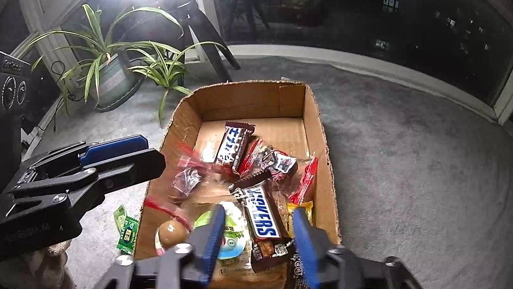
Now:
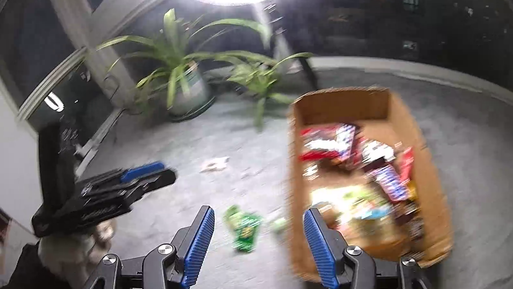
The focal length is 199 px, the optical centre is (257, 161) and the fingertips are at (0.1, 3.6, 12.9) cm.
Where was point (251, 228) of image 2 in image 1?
[130, 232]
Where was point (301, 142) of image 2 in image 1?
[185, 144]
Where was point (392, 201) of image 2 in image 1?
[256, 235]
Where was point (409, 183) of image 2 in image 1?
[307, 204]
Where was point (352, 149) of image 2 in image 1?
[242, 154]
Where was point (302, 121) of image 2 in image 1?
[198, 118]
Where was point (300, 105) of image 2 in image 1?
[192, 100]
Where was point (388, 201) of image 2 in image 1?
[250, 235]
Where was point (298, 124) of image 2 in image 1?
[186, 122]
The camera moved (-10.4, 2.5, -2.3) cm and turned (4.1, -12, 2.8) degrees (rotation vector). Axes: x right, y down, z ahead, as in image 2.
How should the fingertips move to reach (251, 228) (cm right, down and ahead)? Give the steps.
Same point in image 1: (130, 232)
Lens distortion: too large to triangulate
Depth ≈ 25.5 cm
Right of the camera ≈ -0.8 cm
Down from the camera ≈ 8.9 cm
From the fingertips = (right, down, depth) - fingertips = (-0.8, 8.9, 25.5) - (0.1, 3.6, 12.9) = (-0.9, 5.3, 12.6) cm
Between the fingers? no
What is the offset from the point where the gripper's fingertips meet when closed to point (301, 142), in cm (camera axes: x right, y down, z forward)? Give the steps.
Same point in image 1: (185, 144)
Lens distortion: small
Without the rotation = (185, 144) rotated by (-4.1, 12, -2.8) degrees = (229, 161)
Parallax in x = 229 - 301 = -72 px
Pixels from centre = 229 - 257 = -28 px
Depth = (focal length · move right - pixels from centre · move ahead) / parallax = (199 · (-10.4) - (-28) · (-2.3)) / (-72) = (-2069.6 - 64.4) / (-72) = -2134 / (-72) = 29.6 cm
Right of the camera ≈ 6.8 cm
Down from the camera ≈ -2.9 cm
From the fingertips = (right, down, depth) - fingertips = (6.8, -2.9, 29.6) - (0.1, 3.6, 12.9) = (6.7, -6.5, 16.7) cm
Between the fingers? no
